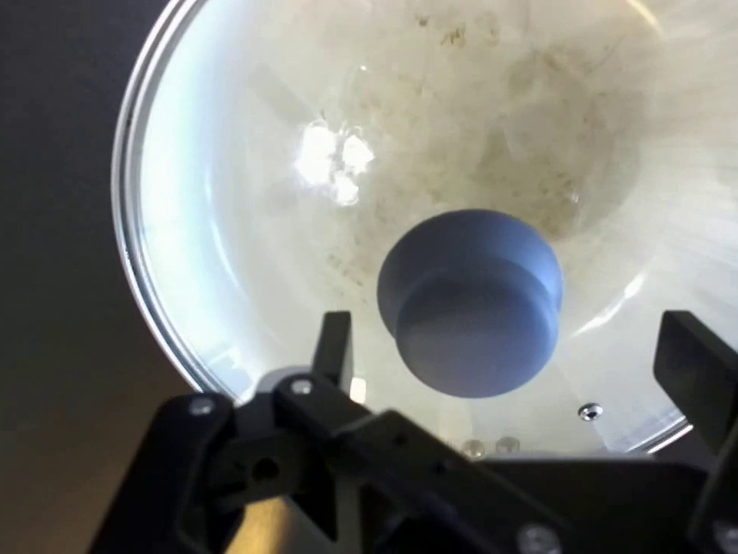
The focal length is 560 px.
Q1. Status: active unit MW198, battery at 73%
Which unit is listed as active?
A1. The active unit is MW198.

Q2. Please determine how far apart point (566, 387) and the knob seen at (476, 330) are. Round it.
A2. 0.19m

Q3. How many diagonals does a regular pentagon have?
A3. A regular pentagon has five diagonals.

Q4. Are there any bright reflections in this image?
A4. Yes, bright glare spots on the glass.

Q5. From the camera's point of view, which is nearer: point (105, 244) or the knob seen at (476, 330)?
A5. The knob seen at (476, 330)

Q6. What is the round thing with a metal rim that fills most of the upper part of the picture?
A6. It is a clear glass pot lid.

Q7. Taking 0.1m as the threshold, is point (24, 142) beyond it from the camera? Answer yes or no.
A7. Yes

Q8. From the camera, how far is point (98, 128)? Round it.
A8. 0.29m

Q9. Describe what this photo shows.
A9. A glass lid with a metal rim and a blue-grey handle in its middle is seen from above. Black gripper parts with screws reach in along the bottom and right edges, and the surface at the left is dark.

